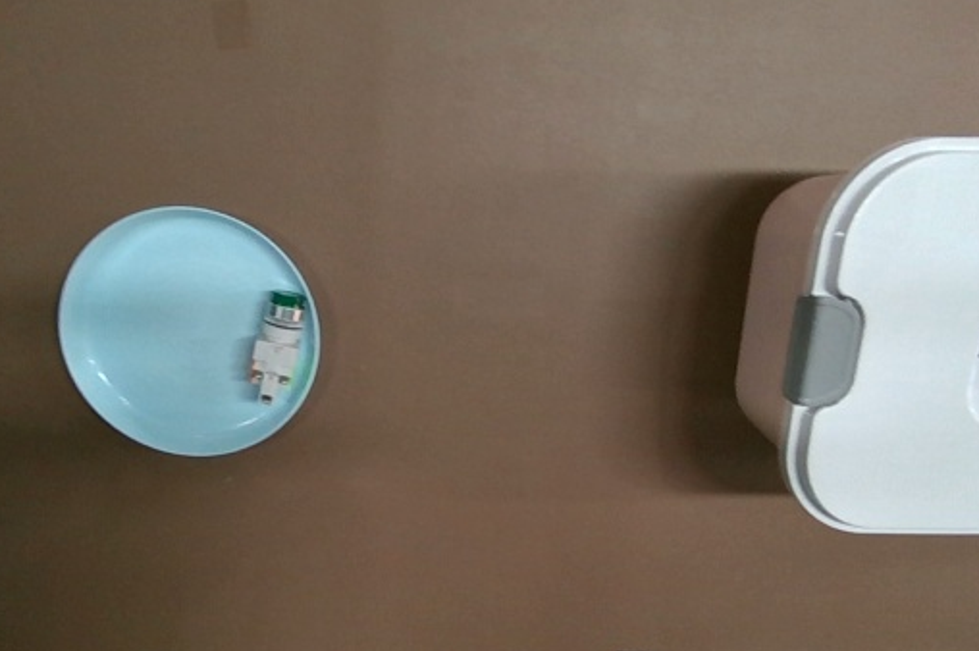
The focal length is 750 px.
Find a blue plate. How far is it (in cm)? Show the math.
Pixel: (164, 295)
Endpoints: (58, 331), (318, 331)
Size in pixels = 318 − 58 = 260 px
Real size ≈ 18.7 cm
Depth = focal length × real size ÷ size in pixels = 750 × 18.7 ÷ 260 = 53.9 cm
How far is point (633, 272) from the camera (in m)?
0.563
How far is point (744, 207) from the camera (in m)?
0.554
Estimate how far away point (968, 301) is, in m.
0.426
